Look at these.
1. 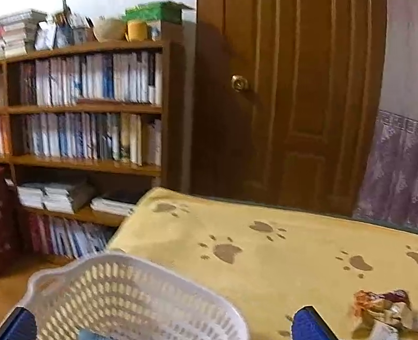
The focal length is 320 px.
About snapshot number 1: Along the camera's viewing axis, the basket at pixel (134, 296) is 0.28 m out.
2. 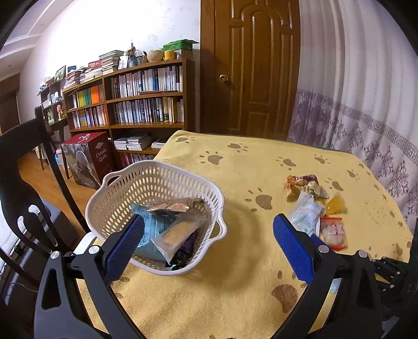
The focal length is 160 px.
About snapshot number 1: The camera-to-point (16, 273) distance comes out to 1.39 m.
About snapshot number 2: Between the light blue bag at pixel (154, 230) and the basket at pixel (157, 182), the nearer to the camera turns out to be the light blue bag.
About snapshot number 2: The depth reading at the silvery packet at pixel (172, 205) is 0.21 m.
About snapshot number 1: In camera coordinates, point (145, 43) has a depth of 1.14 m.
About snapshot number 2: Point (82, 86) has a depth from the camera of 1.21 m.
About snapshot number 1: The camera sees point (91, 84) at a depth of 1.30 m.
